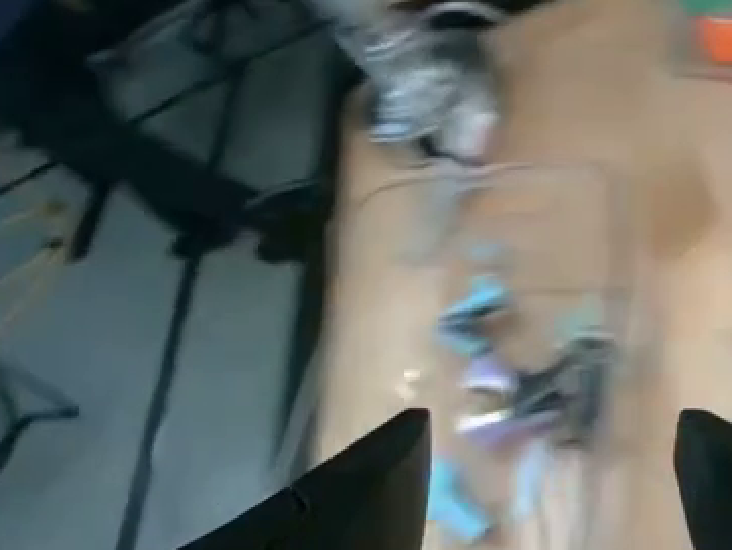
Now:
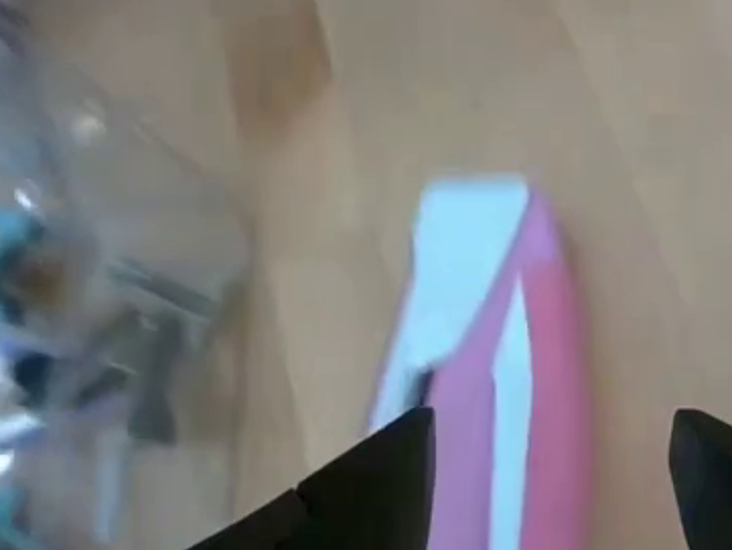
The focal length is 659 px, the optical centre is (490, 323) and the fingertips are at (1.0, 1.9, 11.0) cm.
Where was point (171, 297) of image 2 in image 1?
[602, 351]
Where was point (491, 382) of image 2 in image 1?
out of view
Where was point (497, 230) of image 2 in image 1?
out of view
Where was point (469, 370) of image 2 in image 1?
out of view
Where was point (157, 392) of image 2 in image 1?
[582, 412]
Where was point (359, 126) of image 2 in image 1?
out of view
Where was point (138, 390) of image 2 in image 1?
[572, 408]
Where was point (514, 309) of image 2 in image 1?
out of view
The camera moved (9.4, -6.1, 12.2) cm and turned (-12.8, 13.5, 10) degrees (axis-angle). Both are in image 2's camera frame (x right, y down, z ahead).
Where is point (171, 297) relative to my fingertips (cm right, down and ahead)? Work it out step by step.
Match in image 1: (602, 351)
Lens distortion: small
Without the rotation = (602, 351) rotated by (12.8, -13.5, -10) degrees = (436, 197)
Disparity in x = 436 - 171 = 265 px
Pixels from centre = 436 - 490 = -54 px
Depth = (focal length * move right - pixels from centre * move ahead) / disparity = (659 * 9.4 - (-54) * 12.2) / 265 = (6194.6 - (-658.8)) / 265 = 6853.4 / 265 = 25.9 cm
Right of the camera = (x - centre x) * depth / focal length = (171 - 490) * 25.9 / 659 = -12.5 cm
Down from the camera = (y - centre y) * depth / focal length = (297 - 323) * 25.9 / 659 = -1.0 cm
From the fingertips = (right, down, depth) - fingertips = (-12.5, -1.0, 25.9) - (1.0, 1.9, 11.0) = (-13.5, -2.9, 14.9) cm
Between the fingers? no
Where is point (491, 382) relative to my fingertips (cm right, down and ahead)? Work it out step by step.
Match in image 1: out of view, so can't triangulate
Estimated depth ≈ 18.9 cm
Right of the camera = (x - centre x) * depth / focal length = (491 - 490) * 18.9 / 659 = 0.0 cm
Down from the camera = (y - centre y) * depth / focal length = (382 - 323) * 18.9 / 659 = 1.7 cm
From the fingertips = (right, down, depth) - fingertips = (0.0, 1.7, 18.9) - (1.0, 1.9, 11.0) = (-1.0, -0.2, 7.9) cm
Between the fingers? no
